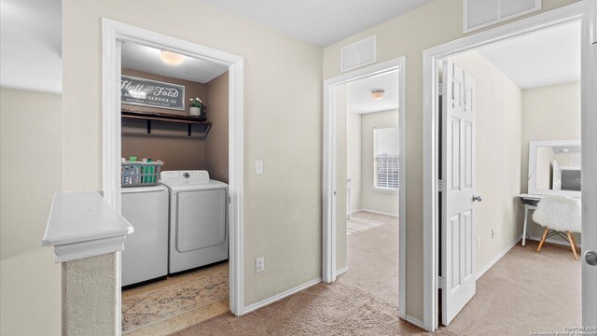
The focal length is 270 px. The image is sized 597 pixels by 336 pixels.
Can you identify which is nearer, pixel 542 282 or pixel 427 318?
pixel 427 318

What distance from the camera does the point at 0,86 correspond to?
94cm

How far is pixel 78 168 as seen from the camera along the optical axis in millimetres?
1544

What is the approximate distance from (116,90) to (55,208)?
3.52ft

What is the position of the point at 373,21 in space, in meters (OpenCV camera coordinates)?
(0.62, -1.21, 2.25)

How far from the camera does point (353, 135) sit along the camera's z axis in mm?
6777

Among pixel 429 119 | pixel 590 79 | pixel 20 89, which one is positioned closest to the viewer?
pixel 20 89

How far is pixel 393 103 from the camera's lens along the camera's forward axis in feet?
18.3

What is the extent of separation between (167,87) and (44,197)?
292 cm

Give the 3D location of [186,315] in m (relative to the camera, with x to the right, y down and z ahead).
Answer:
(-0.93, 1.22, 2.27)

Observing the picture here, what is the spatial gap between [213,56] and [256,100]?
0.47 m

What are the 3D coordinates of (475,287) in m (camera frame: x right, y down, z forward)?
(1.73, 1.16, 2.68)

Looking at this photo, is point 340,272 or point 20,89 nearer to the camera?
point 20,89

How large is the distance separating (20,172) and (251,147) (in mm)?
1440

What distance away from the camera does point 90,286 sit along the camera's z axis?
53 cm

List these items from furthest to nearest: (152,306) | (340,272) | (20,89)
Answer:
(340,272), (152,306), (20,89)

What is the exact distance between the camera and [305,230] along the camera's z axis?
2744 mm

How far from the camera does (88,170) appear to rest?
1.58 metres

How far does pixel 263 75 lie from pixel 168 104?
204 centimetres

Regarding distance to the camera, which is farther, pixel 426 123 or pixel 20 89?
pixel 426 123

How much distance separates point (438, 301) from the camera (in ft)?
7.07

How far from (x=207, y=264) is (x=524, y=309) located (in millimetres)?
3141

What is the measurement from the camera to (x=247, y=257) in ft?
7.57
